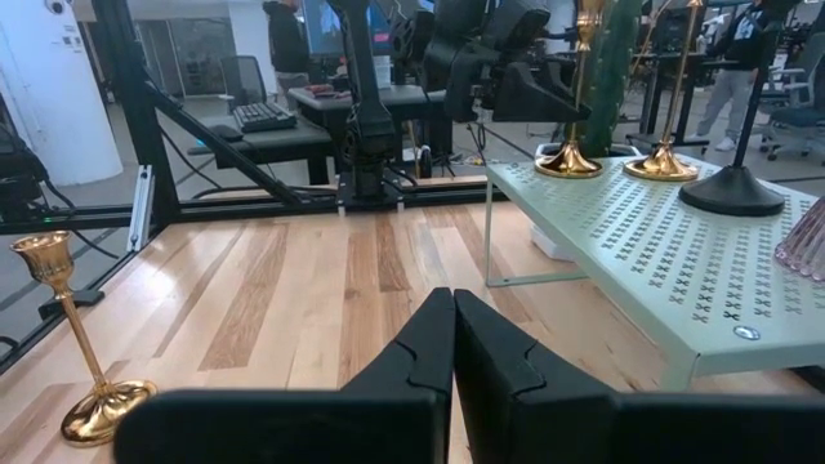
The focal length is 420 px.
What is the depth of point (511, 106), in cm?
39.4
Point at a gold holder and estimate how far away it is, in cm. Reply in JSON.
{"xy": [96, 414], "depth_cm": 34.0}
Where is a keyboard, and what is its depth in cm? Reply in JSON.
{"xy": [259, 116], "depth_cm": 123.4}
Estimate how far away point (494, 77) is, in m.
0.391
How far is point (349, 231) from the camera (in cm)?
68.6
